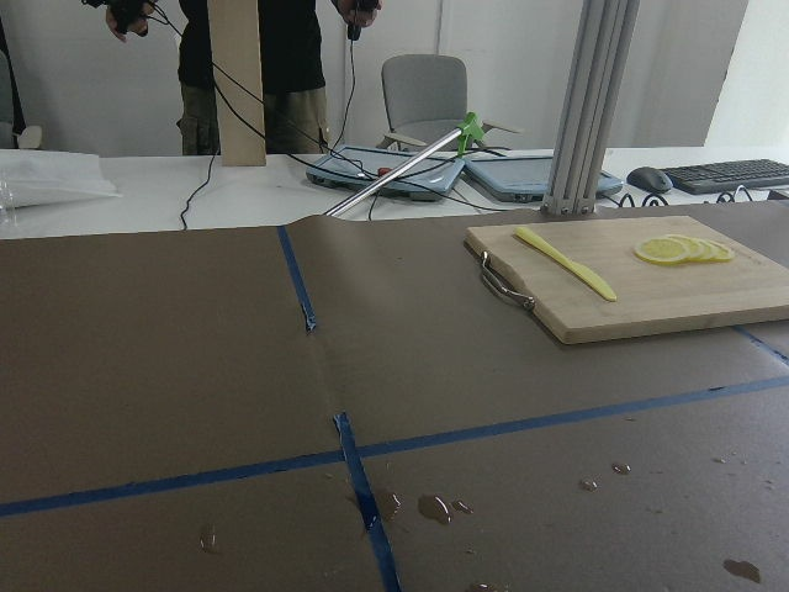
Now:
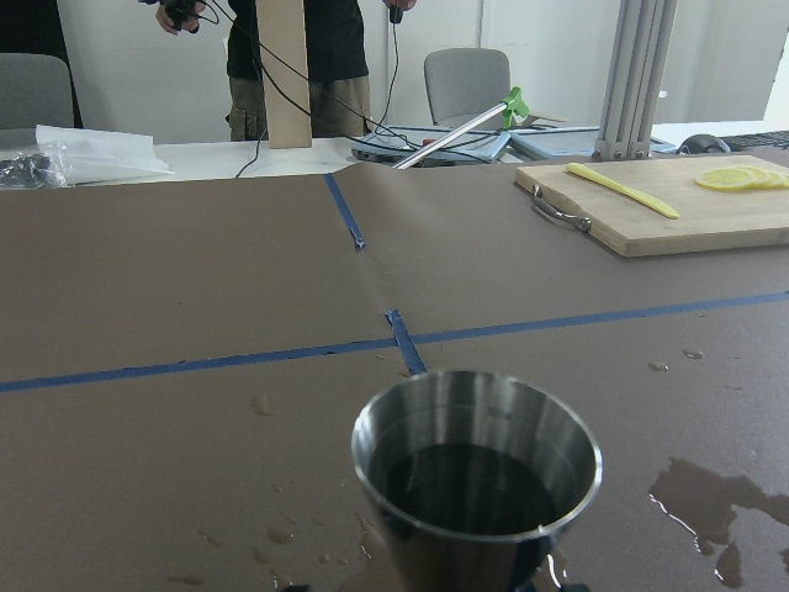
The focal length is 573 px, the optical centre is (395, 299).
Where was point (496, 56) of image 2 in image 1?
[453, 63]
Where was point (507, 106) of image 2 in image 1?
[462, 132]
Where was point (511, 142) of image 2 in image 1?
[465, 169]
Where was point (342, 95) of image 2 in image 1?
[297, 109]
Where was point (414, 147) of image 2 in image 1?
[370, 176]
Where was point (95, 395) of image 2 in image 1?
[41, 528]
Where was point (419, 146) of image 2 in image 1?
[375, 175]
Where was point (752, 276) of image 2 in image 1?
[680, 370]
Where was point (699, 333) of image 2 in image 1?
[627, 442]
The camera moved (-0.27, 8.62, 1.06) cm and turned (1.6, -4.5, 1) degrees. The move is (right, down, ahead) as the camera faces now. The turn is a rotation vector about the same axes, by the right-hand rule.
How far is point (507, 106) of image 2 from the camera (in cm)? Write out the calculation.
Match in image 1: (462, 132)
Lens distortion: small
Corrected for the turn = (462, 132) rotated by (-1.6, 4.5, -1) degrees = (505, 146)
Parallax in y = 146 - 106 = 40 px
Pixels from centre = 146 - 299 = -153 px
Depth = (focal length * move down - pixels from centre * move ahead) / parallax = (573 * 8.62 - (-153) * 1.06) / 40 = (4939.26 - (-162.18)) / 40 = 5101.44 / 40 = 127.5 cm
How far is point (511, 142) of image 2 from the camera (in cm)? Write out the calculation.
Match in image 1: (465, 169)
Lens distortion: small
Corrected for the turn = (465, 169) rotated by (-1.6, 4.5, -1) degrees = (508, 183)
Parallax in y = 183 - 142 = 41 px
Pixels from centre = 183 - 299 = -116 px
Depth = (focal length * move down - pixels from centre * move ahead) / parallax = (573 * 8.62 - (-116) * 1.06) / 41 = (4939.26 - (-122.96)) / 41 = 5062.22 / 41 = 123.5 cm
